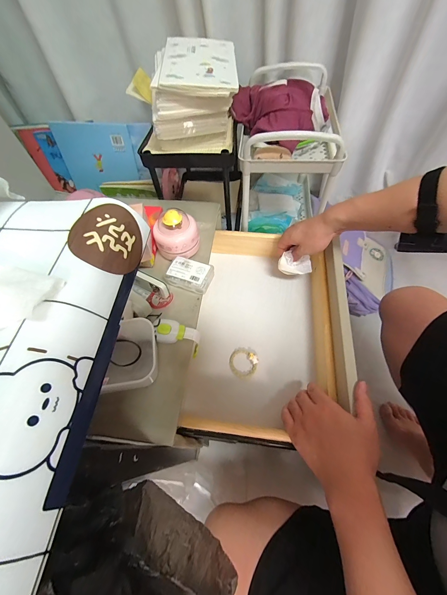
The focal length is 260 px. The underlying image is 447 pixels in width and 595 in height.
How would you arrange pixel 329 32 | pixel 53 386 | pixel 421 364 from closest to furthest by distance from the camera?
pixel 53 386 < pixel 421 364 < pixel 329 32

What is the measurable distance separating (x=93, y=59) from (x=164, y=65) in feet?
1.338

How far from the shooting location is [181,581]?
17.0 cm

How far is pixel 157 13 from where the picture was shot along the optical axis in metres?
0.633

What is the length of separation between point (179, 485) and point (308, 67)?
0.932m

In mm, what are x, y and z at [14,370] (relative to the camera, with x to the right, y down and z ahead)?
(-91, 32, 113)

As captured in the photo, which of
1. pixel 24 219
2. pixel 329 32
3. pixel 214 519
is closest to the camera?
pixel 24 219

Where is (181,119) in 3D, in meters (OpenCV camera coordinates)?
(-0.081, -0.342, 0.493)

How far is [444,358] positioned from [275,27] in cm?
87.6

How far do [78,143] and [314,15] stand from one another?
2.279 feet

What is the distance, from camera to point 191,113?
1.594ft

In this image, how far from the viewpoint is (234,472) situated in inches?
34.98

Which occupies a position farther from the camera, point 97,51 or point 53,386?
point 97,51

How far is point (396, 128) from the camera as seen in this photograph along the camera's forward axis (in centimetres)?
81.2

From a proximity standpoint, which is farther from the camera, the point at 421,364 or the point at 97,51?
the point at 97,51

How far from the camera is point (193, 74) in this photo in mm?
455

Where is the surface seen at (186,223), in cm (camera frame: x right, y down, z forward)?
(-6.8, -13.4, 46.5)

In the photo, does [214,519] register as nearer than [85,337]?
No

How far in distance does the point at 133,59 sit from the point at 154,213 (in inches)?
21.61

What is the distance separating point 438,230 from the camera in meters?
0.375

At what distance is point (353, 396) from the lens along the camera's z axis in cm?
38.2

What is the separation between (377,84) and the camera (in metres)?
0.707

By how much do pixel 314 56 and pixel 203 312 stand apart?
76.8 centimetres
